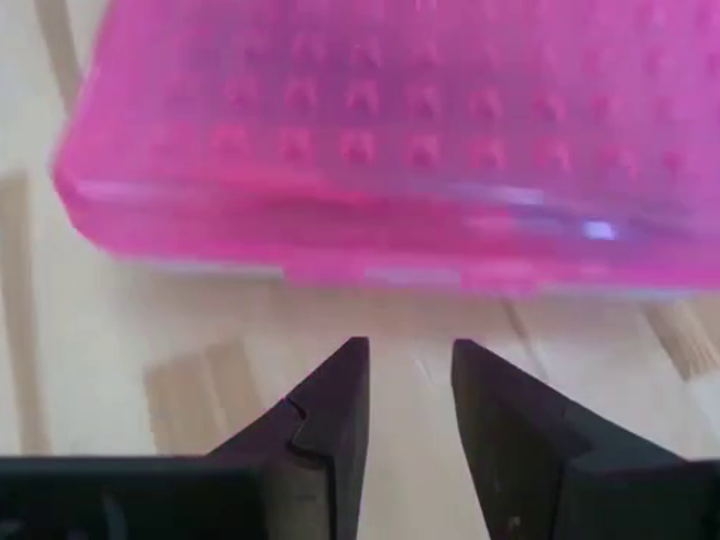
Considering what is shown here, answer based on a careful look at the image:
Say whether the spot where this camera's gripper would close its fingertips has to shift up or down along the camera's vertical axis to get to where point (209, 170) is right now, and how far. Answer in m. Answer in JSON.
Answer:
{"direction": "up", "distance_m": 0.043}

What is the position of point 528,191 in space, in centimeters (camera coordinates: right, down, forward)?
(4.1, -1.9, 11.9)

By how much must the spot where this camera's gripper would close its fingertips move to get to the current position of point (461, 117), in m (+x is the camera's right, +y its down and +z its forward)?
(0.014, -0.058, 0.015)

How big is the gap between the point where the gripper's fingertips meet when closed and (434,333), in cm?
7.2

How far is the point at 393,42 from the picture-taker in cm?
12.9

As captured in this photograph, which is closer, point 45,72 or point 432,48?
point 432,48

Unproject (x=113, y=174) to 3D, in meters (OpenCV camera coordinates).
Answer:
(-0.057, -0.022, 0.114)

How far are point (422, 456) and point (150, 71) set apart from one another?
5.56 inches

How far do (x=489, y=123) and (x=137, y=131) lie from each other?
8.7 cm

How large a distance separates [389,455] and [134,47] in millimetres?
143

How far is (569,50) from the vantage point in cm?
13.4

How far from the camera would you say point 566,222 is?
123mm

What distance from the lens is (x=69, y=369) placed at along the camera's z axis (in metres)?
0.180

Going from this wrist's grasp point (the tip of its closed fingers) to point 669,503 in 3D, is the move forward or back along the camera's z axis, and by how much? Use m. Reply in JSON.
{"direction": "back", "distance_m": 0.068}

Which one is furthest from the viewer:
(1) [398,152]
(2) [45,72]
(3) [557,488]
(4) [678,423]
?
(2) [45,72]

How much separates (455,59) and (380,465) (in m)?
0.128

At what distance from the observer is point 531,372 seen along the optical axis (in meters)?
0.173

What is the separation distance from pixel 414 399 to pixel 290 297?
60 millimetres

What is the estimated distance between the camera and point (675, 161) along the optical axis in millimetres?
127

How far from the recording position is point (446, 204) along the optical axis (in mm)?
117

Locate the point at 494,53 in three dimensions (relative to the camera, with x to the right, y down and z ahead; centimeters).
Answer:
(3.6, -5.8, 13.1)

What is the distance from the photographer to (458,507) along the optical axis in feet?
0.518

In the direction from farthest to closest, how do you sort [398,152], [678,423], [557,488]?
[678,423] > [398,152] > [557,488]

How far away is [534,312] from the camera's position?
18.1 cm

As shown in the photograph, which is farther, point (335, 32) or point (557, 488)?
point (335, 32)

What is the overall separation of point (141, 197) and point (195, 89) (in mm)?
31

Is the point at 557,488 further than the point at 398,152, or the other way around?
the point at 398,152
